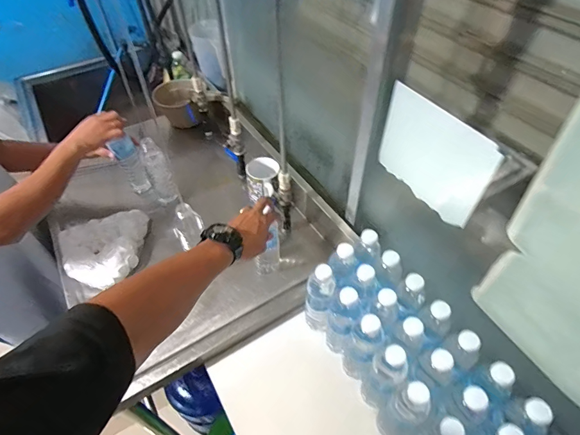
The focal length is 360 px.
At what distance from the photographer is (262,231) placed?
653 millimetres

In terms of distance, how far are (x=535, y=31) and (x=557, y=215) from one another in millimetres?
388

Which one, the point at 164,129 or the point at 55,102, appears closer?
the point at 164,129

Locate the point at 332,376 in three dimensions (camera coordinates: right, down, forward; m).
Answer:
(0.088, 0.330, 0.752)

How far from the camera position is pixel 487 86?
0.727 meters

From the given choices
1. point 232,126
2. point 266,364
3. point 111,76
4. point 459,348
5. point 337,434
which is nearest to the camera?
point 459,348

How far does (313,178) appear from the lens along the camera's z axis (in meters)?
1.029

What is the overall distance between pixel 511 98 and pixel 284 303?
0.625 meters

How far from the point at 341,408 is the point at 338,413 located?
1.1cm

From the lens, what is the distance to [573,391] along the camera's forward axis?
52.3 cm

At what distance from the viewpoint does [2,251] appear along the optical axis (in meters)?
0.946

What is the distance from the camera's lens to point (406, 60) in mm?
589

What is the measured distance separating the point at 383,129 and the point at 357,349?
40.1 centimetres

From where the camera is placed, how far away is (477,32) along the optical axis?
0.696 meters

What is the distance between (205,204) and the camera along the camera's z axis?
1.062m

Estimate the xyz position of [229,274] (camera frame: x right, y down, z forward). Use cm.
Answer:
(-14.3, 13.6, 86.0)

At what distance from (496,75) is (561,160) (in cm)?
38.1

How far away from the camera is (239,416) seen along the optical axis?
706mm

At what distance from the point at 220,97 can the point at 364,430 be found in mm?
986

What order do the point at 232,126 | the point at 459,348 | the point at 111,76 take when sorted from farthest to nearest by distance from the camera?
the point at 111,76, the point at 232,126, the point at 459,348

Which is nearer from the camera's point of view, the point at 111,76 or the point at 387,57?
the point at 387,57

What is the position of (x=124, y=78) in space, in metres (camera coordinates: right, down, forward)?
(-0.747, -0.628, 1.642)

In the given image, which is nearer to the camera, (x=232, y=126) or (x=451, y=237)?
(x=451, y=237)
